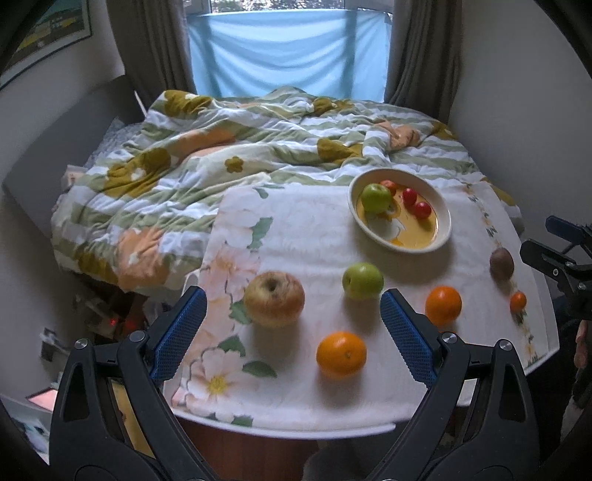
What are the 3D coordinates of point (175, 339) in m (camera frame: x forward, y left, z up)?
(0.075, 0.048, -0.046)

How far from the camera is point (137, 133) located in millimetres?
818

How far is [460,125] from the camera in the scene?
101.5 centimetres

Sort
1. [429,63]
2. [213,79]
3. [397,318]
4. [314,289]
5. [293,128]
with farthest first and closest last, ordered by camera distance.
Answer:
[213,79] → [429,63] → [293,128] → [314,289] → [397,318]

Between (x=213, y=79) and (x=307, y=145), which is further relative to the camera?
(x=213, y=79)

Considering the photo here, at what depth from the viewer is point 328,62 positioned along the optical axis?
118.9cm

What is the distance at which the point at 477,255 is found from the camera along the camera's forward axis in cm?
32.3

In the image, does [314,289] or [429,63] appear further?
[429,63]

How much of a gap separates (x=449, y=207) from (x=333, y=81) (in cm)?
129.0

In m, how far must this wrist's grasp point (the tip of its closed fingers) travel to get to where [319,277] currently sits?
0.20

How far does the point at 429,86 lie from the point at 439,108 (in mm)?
171

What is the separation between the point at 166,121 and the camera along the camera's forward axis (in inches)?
34.05

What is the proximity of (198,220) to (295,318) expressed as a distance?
0.48 m

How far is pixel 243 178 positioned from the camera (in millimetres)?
736

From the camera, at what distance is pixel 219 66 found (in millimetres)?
1185

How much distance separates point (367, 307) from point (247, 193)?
0.29m

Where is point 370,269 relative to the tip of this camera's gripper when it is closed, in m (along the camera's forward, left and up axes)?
(0.140, -0.094, -0.019)

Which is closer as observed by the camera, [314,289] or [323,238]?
[314,289]

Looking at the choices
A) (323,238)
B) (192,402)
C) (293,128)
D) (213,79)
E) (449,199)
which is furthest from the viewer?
(213,79)

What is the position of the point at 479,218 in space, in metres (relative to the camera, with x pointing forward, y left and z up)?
(0.377, -0.403, 0.017)

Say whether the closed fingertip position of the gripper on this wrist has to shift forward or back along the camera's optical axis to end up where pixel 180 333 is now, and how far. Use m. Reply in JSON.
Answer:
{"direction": "back", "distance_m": 0.051}

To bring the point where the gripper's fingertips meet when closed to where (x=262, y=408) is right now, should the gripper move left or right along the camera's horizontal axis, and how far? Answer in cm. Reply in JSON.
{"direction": "left", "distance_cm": 3.8}

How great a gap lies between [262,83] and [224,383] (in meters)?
1.58

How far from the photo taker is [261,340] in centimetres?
26.4

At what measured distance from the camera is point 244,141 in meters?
0.87

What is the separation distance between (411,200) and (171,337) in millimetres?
416

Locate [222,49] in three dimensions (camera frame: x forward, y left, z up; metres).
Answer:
(1.092, 0.465, 1.146)
